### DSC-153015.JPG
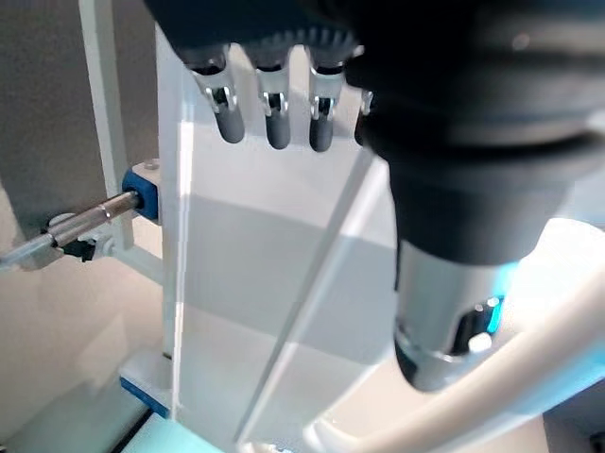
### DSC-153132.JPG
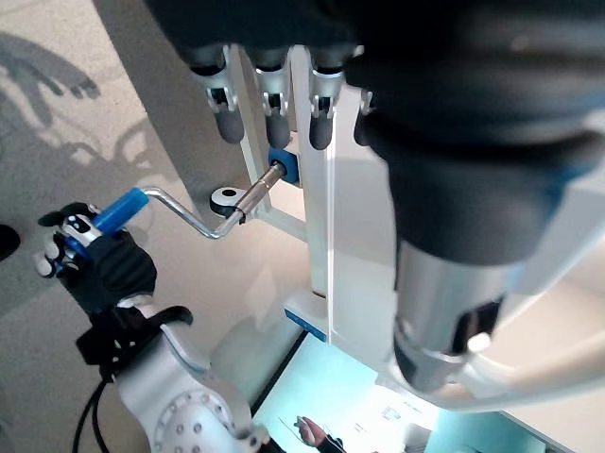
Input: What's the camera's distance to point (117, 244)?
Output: Depth: 28.7 centimeters.
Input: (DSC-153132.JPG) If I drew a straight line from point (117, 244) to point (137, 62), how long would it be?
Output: Roughly 38.8 centimeters.
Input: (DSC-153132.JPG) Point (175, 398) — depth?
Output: Roughly 22.2 centimeters.
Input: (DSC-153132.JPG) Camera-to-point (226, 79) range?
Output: The depth is 13.4 centimeters.
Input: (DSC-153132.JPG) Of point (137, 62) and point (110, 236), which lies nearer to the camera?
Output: I'd say point (110, 236).
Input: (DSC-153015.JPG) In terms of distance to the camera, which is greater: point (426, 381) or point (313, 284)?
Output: Point (313, 284), it's more distant.
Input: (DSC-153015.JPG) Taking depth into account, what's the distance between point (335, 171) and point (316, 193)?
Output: It's about 1.9 centimeters.
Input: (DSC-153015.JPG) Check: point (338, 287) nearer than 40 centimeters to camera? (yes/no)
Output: Yes
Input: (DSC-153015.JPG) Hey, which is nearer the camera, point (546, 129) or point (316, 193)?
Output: Point (546, 129) is closer.
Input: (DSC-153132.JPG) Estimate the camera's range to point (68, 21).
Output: Around 41.0 centimeters.
